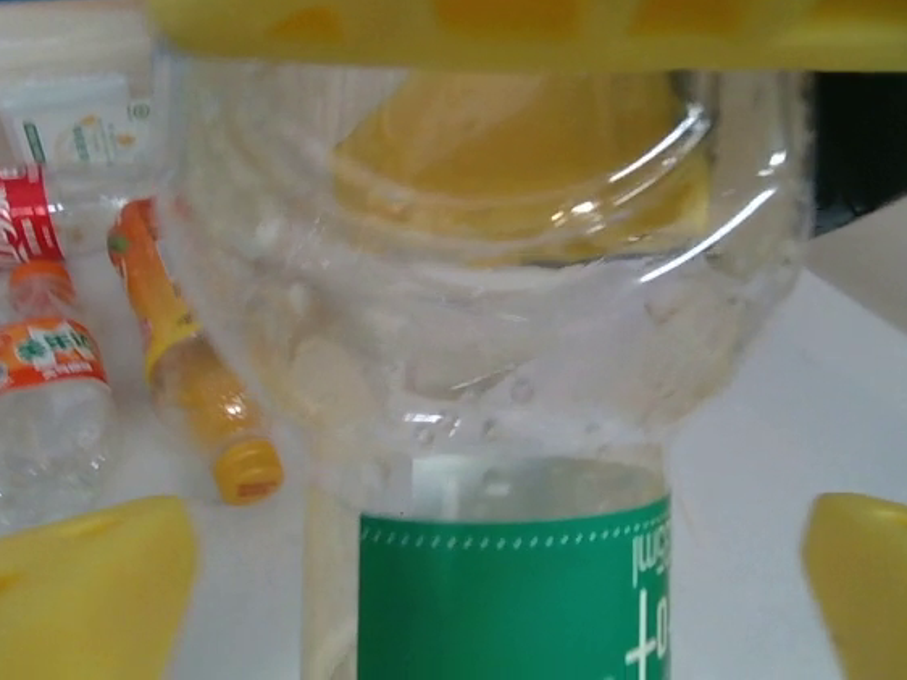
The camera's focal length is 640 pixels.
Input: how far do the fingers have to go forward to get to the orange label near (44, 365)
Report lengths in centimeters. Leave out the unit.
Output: 18.1
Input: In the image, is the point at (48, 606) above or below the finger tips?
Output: below
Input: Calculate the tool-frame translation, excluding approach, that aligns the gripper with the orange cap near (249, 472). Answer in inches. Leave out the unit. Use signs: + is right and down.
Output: -4.5, 5.2
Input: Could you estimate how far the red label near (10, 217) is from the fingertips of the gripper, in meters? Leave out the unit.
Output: 0.407
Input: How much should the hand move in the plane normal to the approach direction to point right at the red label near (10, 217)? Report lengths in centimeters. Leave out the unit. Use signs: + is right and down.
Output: -28.8, 5.0
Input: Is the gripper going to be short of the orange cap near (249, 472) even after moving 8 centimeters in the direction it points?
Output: yes
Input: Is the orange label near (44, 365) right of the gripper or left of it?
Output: left
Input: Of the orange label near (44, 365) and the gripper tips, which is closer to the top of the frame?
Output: the orange label near (44, 365)
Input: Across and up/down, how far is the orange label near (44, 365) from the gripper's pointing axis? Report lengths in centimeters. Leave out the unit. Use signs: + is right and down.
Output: -21.3, 8.8
